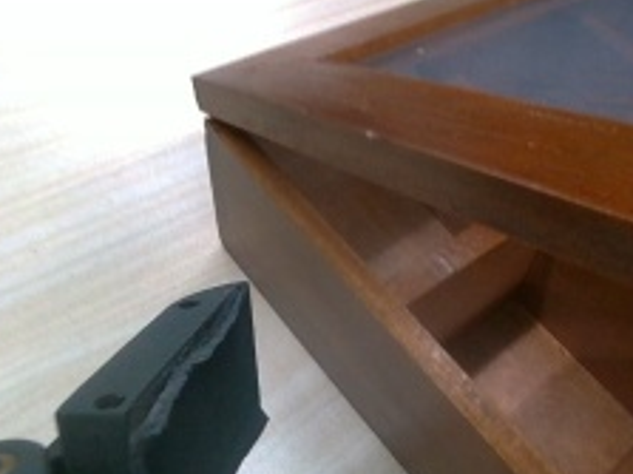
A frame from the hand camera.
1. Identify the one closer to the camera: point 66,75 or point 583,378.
Point 583,378.
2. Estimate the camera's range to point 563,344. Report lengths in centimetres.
~17.9 centimeters.
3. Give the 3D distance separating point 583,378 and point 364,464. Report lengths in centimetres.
~7.1 centimeters.
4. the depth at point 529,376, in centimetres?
~17.4 centimeters.
